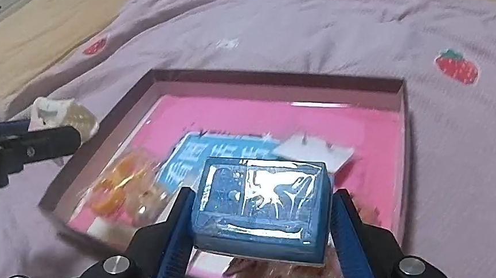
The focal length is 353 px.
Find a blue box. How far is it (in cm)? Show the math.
Position in the image: (261, 210)
Edge pixels: (256, 258), (267, 159)
Apparent size = √((267 − 256)² + (258 − 159)²) = 100 px
Physical size ≈ 3.2 cm
Depth = focal length × physical size / apparent size = 353 × 3.2 / 100 = 11.3 cm
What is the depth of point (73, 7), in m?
0.939
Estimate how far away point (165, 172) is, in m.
0.329
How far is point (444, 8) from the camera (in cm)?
49.7
